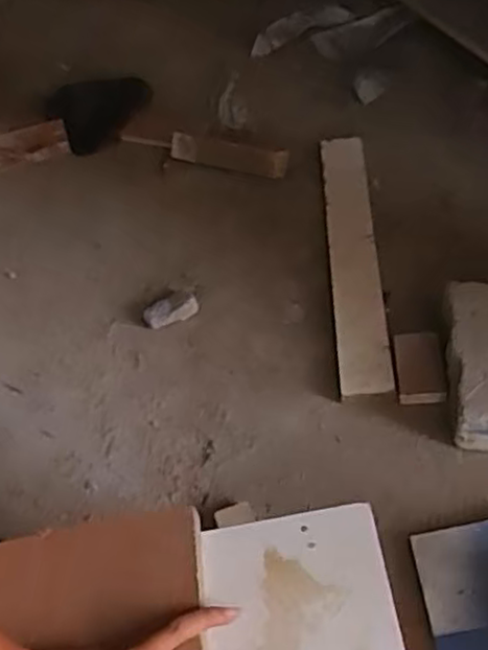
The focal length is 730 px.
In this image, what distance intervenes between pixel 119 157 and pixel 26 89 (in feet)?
1.078

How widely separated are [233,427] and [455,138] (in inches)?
24.74

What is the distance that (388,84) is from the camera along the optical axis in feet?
4.216

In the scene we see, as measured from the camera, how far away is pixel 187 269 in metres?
1.085

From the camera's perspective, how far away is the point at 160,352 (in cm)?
99.0

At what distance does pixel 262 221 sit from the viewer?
110.9cm

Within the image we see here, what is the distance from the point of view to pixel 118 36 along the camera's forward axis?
1.492 meters

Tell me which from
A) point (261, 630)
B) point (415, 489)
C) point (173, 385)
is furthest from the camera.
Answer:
point (173, 385)

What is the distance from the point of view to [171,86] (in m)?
1.440

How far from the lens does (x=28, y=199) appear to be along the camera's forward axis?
4.071ft

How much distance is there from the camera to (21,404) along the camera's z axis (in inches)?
37.79

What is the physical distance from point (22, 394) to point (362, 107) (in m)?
0.751

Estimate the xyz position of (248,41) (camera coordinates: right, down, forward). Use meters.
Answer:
(0.011, -0.587, 1.550)

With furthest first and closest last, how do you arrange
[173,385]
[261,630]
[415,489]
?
[173,385] > [415,489] > [261,630]

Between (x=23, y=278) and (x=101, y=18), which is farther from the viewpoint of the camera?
(x=101, y=18)

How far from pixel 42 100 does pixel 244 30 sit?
44.2 centimetres

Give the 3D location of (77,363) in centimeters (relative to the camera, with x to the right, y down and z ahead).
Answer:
(-22.1, 5.2, 98.9)

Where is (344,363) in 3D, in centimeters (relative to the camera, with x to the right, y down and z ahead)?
(12.5, 4.8, 89.7)

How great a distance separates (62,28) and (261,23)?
40.6cm

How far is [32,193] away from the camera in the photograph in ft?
4.097

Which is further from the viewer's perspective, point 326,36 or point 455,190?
point 326,36

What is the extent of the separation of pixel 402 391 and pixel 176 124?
2.094ft

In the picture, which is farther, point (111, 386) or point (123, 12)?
point (123, 12)
